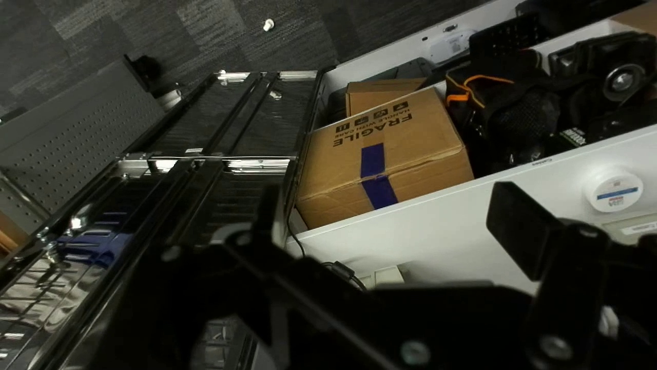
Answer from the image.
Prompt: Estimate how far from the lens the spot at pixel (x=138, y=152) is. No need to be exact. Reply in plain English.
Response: The spot at pixel (x=138, y=152) is at a depth of 86 cm.

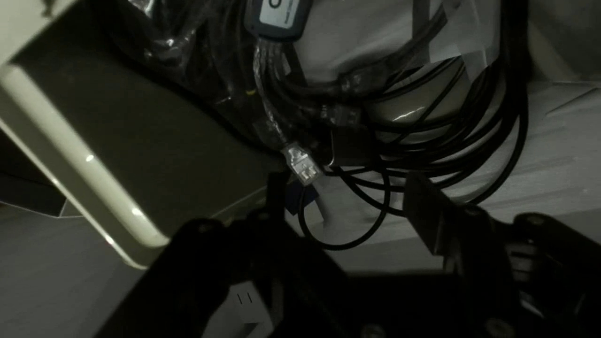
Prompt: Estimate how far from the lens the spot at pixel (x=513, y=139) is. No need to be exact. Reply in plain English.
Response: The spot at pixel (x=513, y=139) is at a depth of 31 cm.

